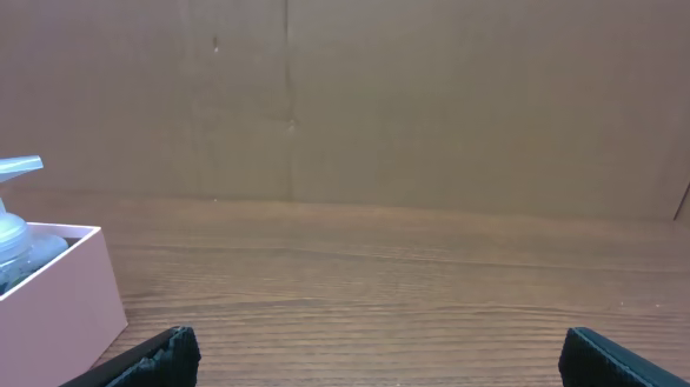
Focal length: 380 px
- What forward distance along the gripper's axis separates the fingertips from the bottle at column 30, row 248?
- Around 6.4 inches.
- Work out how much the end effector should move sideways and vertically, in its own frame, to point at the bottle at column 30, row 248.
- 9.8 inches left, 2.7 inches down.
